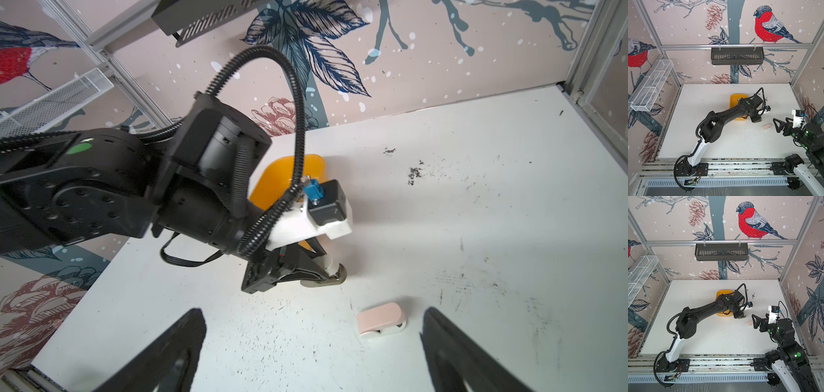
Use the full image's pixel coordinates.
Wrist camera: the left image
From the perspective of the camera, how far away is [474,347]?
7.1 cm

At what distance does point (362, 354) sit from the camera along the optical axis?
29.8 centimetres

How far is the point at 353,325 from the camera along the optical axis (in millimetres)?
324

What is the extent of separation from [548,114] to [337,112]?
1.527ft

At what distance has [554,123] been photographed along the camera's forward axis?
1.349ft

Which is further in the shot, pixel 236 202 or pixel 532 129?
pixel 532 129

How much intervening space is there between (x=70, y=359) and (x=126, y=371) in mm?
687

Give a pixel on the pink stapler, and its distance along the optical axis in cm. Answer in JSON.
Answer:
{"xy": [380, 318], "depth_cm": 28.5}

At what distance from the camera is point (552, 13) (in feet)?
1.370

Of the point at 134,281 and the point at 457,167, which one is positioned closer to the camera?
the point at 457,167

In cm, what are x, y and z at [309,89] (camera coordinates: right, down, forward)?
(-1.0, -28.6, 64.8)

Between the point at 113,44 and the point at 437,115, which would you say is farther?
the point at 113,44

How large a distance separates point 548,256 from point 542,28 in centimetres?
43.4

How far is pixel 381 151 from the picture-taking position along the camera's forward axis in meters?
0.531

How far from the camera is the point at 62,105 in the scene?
22.71 inches

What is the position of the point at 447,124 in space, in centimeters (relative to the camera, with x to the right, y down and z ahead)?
(31.1, -14.8, 50.7)

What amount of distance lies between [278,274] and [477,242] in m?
0.305

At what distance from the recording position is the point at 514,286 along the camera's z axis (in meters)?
0.286
